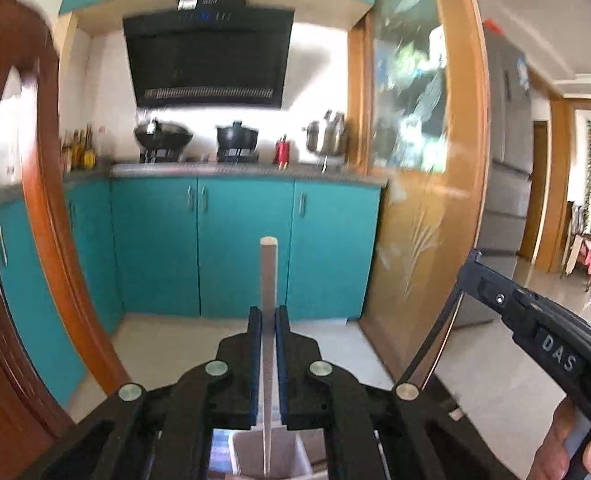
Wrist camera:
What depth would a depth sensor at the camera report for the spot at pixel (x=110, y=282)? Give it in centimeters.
104.3
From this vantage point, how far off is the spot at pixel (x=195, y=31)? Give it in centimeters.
105.2
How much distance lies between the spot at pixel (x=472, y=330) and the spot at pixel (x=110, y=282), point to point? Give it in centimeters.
201.8
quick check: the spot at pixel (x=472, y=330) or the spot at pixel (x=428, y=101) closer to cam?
spot at pixel (x=428, y=101)
